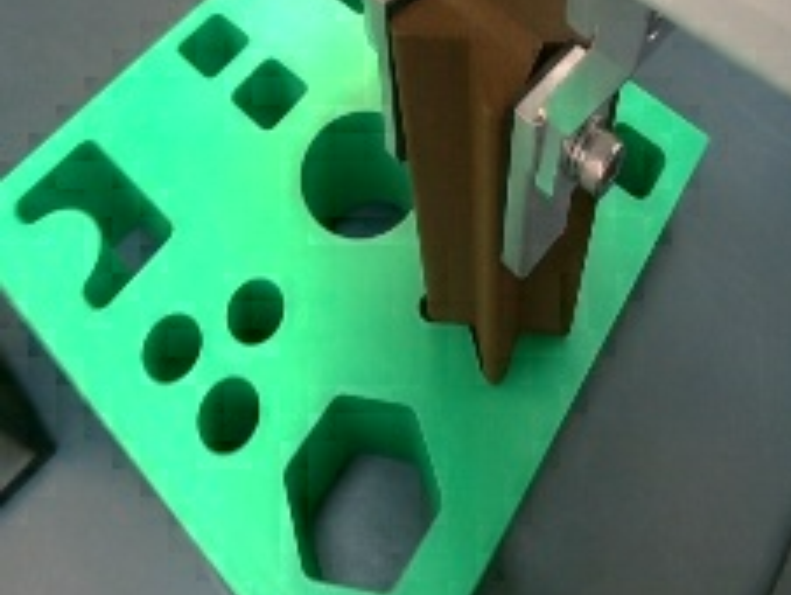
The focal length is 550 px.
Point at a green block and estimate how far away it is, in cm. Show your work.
Location: (176, 246)
Opposite edges: (44, 146), (549, 447)
Apparent size = sqrt((549 - 44)**2 + (447 - 146)**2) = 588 px
Actual size ~ 23.3 cm
Depth = focal length * actual size / apparent size = 550 * 23.3 / 588 = 21.8 cm
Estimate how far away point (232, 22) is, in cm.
26.8
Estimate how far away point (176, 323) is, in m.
0.209
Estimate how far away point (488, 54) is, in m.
0.123
